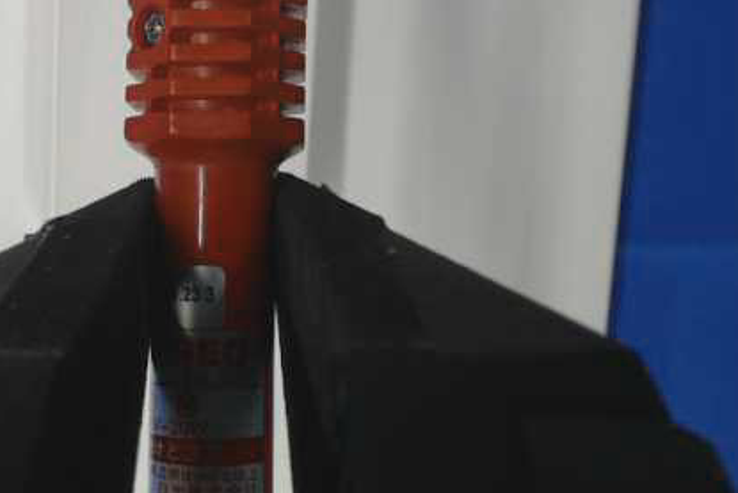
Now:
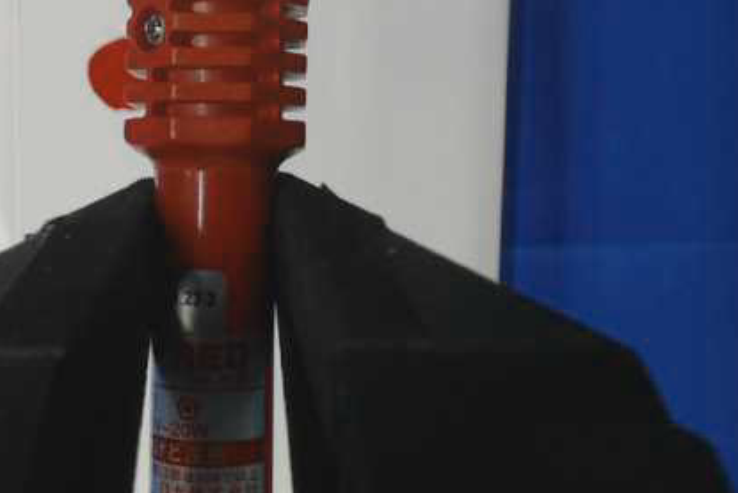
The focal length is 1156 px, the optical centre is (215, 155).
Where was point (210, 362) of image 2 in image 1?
moved
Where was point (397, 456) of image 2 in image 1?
on the gripper
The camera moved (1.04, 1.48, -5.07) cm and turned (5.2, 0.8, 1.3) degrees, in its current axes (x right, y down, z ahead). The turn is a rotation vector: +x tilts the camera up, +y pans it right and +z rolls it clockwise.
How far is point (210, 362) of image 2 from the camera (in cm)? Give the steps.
Same point in image 1: it moved, so can't triangulate
Estimated depth ≈ 14.5 cm
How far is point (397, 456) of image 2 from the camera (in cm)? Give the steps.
Same point in image 1: it moves with the camera, so can't triangulate
Estimated depth ≈ 7.2 cm
